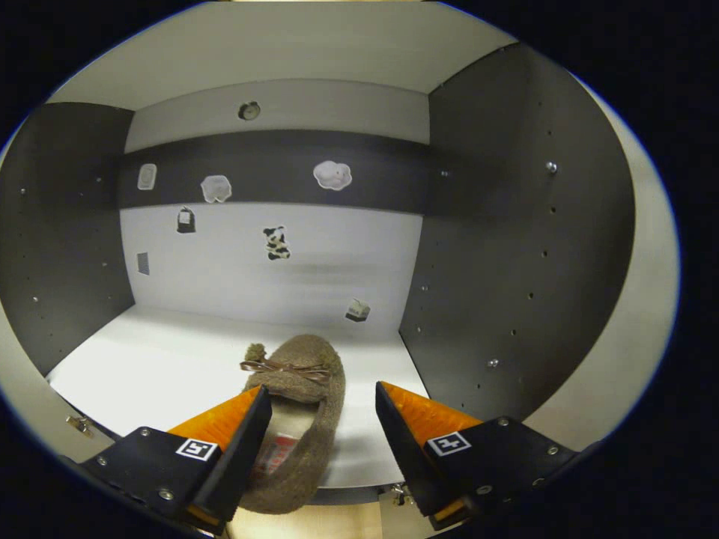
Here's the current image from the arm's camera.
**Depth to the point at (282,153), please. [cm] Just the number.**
26.1

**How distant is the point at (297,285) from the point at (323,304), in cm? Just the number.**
5.2

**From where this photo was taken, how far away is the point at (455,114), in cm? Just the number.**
19.1

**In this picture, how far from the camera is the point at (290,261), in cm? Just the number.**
32.1

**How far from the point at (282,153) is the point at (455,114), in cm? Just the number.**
21.8

